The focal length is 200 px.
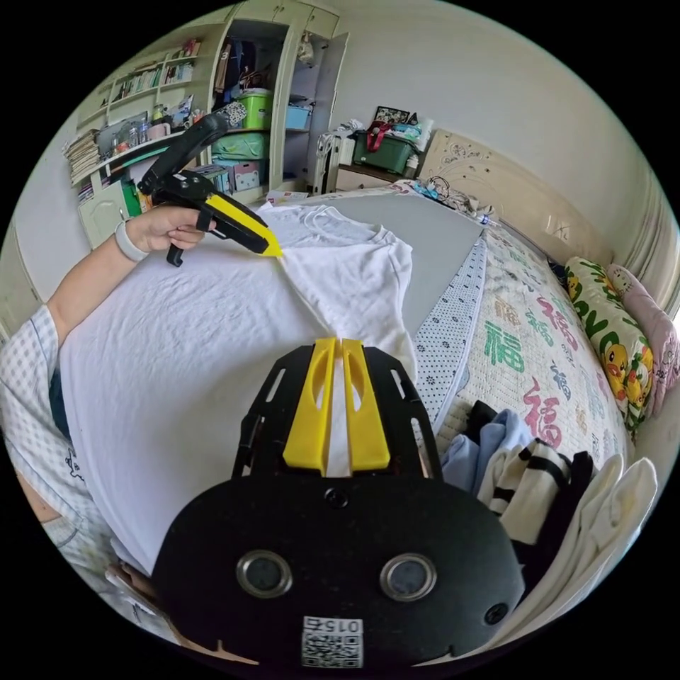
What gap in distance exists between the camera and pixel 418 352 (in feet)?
0.86

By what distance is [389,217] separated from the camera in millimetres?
589

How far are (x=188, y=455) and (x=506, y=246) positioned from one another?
4.956 feet

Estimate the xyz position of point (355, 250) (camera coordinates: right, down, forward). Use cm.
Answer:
(2.8, -18.8, 37.0)

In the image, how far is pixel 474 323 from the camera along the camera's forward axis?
0.33m

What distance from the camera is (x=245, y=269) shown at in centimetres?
30.1

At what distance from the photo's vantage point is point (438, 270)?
40.8 centimetres

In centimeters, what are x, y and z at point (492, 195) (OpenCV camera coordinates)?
(142.9, -141.0, 123.1)

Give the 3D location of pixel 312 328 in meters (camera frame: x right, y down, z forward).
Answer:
(-0.036, -0.022, 0.247)

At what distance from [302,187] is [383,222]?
2542mm

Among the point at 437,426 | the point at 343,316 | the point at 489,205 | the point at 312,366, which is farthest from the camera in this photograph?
the point at 489,205

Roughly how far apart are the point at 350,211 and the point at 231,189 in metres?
1.95

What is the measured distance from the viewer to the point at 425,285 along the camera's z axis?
1.177 feet

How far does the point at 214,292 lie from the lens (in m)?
0.26

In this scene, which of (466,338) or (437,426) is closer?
(437,426)

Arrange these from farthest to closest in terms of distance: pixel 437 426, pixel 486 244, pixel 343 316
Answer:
pixel 486 244, pixel 343 316, pixel 437 426

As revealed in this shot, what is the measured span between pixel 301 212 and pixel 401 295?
39.2 cm

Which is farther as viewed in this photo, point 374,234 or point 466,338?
point 374,234

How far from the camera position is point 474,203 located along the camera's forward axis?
1.13m

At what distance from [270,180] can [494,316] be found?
98.23 inches

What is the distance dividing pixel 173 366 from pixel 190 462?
114 millimetres

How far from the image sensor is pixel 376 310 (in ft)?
0.91
